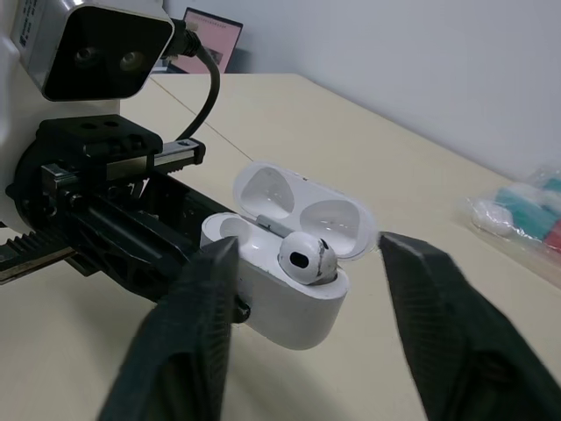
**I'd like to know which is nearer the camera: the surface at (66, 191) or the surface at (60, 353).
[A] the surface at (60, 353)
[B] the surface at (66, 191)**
B

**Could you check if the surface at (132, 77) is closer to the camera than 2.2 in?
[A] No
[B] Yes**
A

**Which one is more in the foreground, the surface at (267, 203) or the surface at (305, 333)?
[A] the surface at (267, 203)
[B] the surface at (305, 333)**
B

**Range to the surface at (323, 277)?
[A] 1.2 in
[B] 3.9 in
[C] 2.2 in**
B

